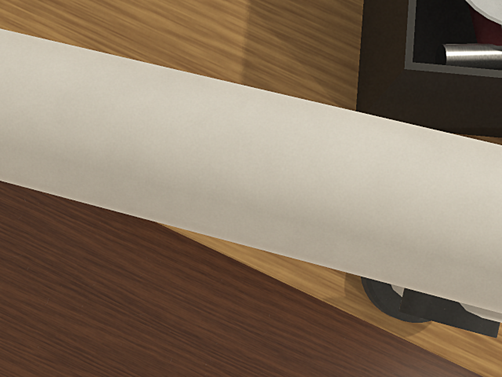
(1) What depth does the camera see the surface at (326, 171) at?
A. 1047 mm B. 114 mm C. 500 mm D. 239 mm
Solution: D
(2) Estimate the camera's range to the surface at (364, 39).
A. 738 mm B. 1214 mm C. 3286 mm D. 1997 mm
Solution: A
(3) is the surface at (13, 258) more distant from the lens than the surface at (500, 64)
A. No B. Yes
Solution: B
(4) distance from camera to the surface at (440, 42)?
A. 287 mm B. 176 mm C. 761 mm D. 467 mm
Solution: C
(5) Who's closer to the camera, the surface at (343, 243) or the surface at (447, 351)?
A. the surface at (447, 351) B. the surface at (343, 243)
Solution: B
